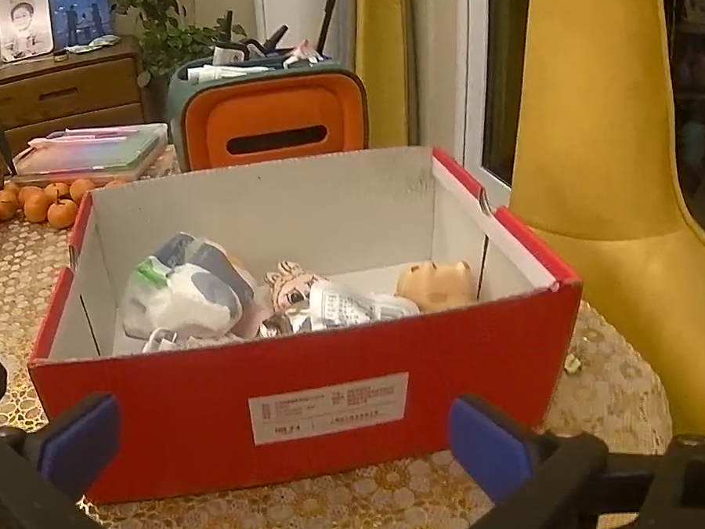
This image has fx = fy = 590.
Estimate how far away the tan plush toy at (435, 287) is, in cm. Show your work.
Actual size ≈ 5.7 cm
Opposite edges: (395, 287), (477, 287)
Size in the image = 477 - 395 = 82 px
Distance from the camera = focal length · actual size / size in the image = 590 · 5.7 / 82 = 41.0 cm
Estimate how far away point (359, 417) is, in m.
0.29
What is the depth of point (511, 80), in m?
1.60
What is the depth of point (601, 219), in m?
0.48
